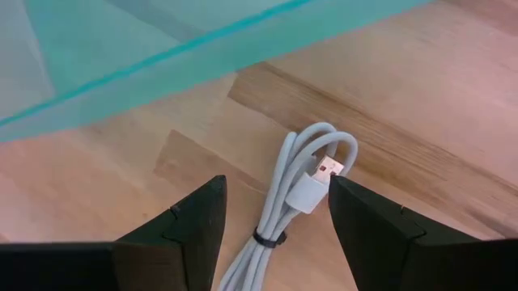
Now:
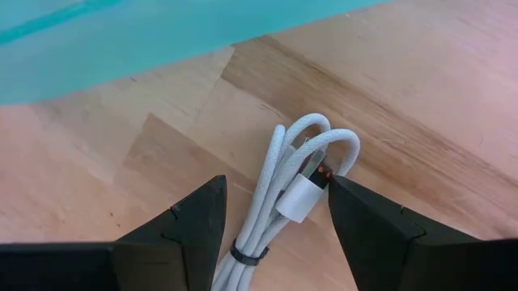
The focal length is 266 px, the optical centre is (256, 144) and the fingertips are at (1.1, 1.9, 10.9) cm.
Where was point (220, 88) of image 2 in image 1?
[227, 105]
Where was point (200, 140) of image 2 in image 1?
[214, 149]
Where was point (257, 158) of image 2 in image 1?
[263, 161]
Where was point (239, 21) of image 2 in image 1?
[240, 51]
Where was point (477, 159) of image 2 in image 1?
[446, 153]
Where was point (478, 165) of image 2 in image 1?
[447, 157]
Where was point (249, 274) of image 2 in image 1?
[267, 255]
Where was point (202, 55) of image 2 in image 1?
[211, 80]
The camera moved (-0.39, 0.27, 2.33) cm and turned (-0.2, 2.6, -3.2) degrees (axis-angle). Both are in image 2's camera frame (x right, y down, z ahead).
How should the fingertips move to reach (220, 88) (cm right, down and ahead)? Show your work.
Same point in image 1: (227, 105)
Lens distortion: small
Without the rotation = (227, 105) rotated by (0.2, -2.6, 3.2) degrees = (217, 102)
Parallax in y = 102 - 88 = 14 px
Pixels from centre = 102 - 144 = -42 px
Depth = (focal length · move down - pixels from centre · move ahead) / parallax = (266 · 0.27 - (-42) · 2.33) / 14 = (71.82 - (-97.86)) / 14 = 169.68 / 14 = 12.1 cm
Right of the camera = (x - centre x) · depth / focal length = (220 - 256) · 12.1 / 266 = -1.6 cm
Down from the camera = (y - centre y) · depth / focal length = (88 - 144) · 12.1 / 266 = -2.5 cm
From the fingertips = (right, down, depth) - fingertips = (-1.6, -2.5, 12.1) - (1.1, 1.9, 10.9) = (-2.7, -4.4, 1.2) cm
Is that point where the fingertips would close? no
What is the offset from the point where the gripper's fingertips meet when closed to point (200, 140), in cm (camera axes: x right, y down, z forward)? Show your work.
Same point in image 1: (214, 149)
Lens distortion: small
Without the rotation = (214, 149) rotated by (0.2, -2.6, 3.2) degrees = (201, 145)
Parallax in y = 145 - 140 = 5 px, too small to triangulate
Depth by eye ≈ 11.9 cm
Right of the camera = (x - centre x) · depth / focal length = (200 - 256) · 11.9 / 266 = -2.5 cm
Down from the camera = (y - centre y) · depth / focal length = (140 - 144) · 11.9 / 266 = -0.2 cm
From the fingertips = (right, down, depth) - fingertips = (-2.5, -0.2, 11.9) - (1.1, 1.9, 10.9) = (-3.6, -2.1, 1.0) cm
Is that point where the fingertips would close? no
